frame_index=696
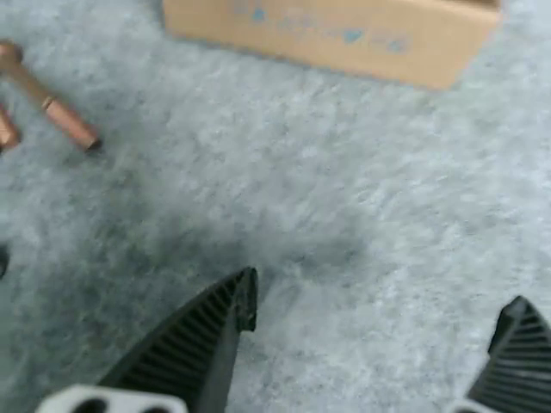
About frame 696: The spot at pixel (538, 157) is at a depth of 20.5 cm.
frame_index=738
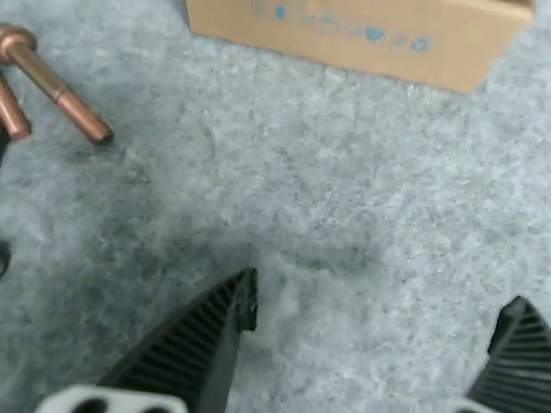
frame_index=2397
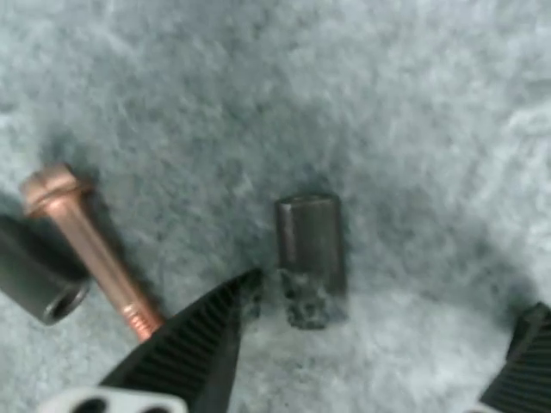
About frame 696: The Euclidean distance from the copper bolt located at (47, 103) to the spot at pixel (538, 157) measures 24.3 cm.
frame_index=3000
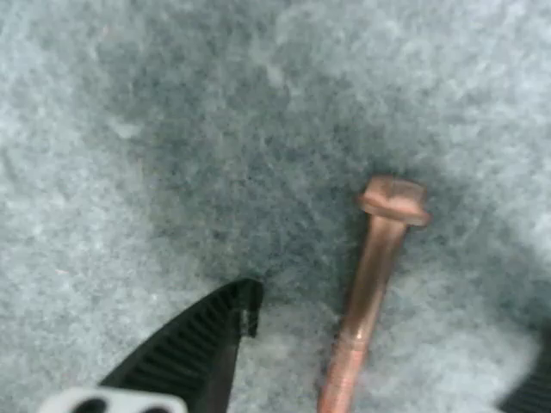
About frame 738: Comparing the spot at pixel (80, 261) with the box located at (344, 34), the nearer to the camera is the spot at pixel (80, 261).
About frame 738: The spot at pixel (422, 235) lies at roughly 17.3 cm from the camera.
